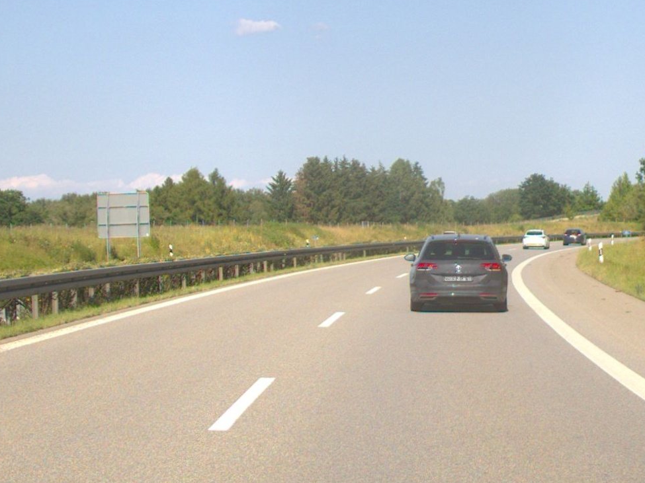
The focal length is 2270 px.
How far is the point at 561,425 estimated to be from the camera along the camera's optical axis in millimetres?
17483

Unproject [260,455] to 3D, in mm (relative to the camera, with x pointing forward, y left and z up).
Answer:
(15019, 408, -1407)

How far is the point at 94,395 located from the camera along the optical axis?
783 inches

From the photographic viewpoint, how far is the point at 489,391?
68.9 feet

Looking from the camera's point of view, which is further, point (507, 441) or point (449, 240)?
point (449, 240)

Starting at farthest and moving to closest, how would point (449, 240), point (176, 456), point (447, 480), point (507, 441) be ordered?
point (449, 240) > point (507, 441) > point (176, 456) > point (447, 480)

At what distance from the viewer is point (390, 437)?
16394mm

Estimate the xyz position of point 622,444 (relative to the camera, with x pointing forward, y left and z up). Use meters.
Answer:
(15.81, -2.10, -1.41)

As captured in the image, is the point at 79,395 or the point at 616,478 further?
the point at 79,395

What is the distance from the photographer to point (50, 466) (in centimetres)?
1429

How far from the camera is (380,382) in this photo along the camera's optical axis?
72.4ft

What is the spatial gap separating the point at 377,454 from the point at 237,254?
47.1 meters

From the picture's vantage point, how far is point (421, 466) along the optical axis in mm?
14427

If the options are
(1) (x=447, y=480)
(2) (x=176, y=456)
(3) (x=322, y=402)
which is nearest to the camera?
(1) (x=447, y=480)

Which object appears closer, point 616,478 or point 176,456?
point 616,478

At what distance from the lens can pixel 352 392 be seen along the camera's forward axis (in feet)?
67.0

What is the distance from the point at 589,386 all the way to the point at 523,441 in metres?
5.64

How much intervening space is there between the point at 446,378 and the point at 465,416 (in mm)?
4372

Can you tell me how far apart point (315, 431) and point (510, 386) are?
5141 millimetres

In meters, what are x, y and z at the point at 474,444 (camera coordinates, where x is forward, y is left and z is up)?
(15.80, -1.06, -1.41)

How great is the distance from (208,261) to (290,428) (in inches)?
1552

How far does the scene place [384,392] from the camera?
20448 mm

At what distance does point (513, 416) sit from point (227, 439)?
312cm
